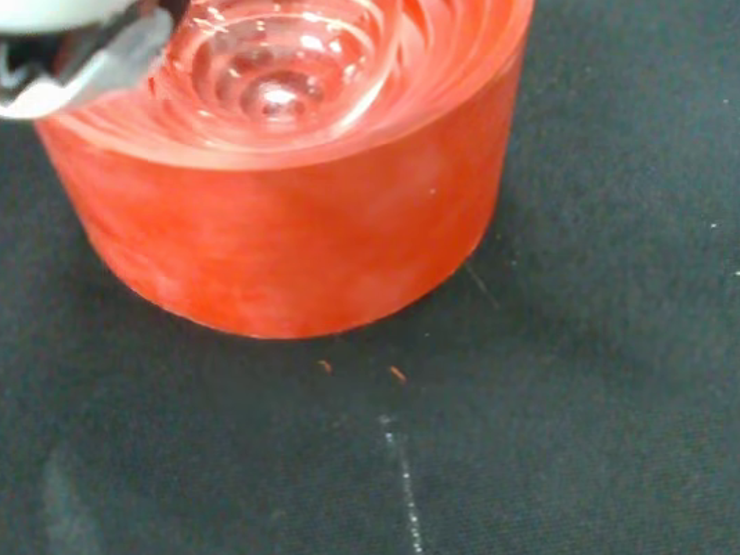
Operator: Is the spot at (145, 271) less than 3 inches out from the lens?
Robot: No
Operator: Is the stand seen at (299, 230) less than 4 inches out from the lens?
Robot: No
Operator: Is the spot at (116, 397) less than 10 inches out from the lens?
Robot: Yes
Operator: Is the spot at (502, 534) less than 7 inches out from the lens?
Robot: Yes
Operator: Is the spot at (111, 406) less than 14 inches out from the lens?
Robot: Yes
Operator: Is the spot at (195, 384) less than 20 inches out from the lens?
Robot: Yes
